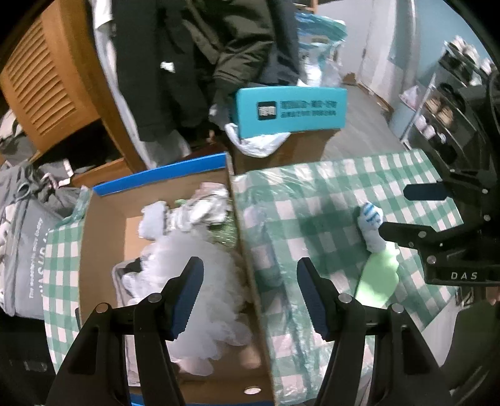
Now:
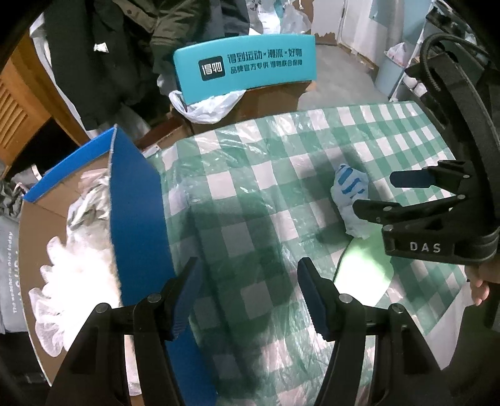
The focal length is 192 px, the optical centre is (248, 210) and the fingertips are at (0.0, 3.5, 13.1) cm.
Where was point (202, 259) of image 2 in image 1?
[274, 262]
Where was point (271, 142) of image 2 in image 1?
[318, 182]
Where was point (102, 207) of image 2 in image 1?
[215, 212]
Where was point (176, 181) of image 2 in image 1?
[251, 202]
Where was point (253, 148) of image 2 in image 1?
[307, 185]
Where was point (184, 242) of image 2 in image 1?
[258, 248]
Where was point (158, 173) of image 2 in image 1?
[234, 193]
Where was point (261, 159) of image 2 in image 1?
[312, 194]
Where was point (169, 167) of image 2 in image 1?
[243, 190]
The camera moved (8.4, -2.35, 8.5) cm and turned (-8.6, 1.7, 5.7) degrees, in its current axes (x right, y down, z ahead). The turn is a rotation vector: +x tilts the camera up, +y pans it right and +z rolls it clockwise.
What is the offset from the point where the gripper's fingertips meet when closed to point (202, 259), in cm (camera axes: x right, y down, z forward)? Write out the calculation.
In image 1: (274, 262)
Lens distortion: small
Without the rotation = (274, 262) rotated by (8.6, -1.7, -5.7) degrees = (271, 230)
Disparity in x = 271 − 202 = 69 px
Pixels from centre = 271 − 248 = 23 px
Depth = (focal length × move right − pixels from centre × move ahead) / disparity = (192 × 8.4 − 23 × 8.5) / 69 = (1612.8 − 195.5) / 69 = 1417.3 / 69 = 20.5 cm
Right of the camera ≈ -5.1 cm
Down from the camera ≈ 5.4 cm
From the fingertips = (right, down, depth) − fingertips = (-5.1, 5.4, 20.5) − (0.0, 3.5, 13.1) = (-5.1, 1.9, 7.4) cm
Would closing now pinch that exact spot? no
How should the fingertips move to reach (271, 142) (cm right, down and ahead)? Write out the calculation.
In image 1: (318, 182)
Lens distortion: too large to triangulate
Depth by eye ≈ 25.6 cm
Right of the camera ≈ 3.1 cm
Down from the camera ≈ -9.5 cm
From the fingertips = (right, down, depth) − fingertips = (3.1, -9.5, 25.6) − (0.0, 3.5, 13.1) = (3.1, -13.0, 12.5) cm
Would closing now pinch that exact spot? no
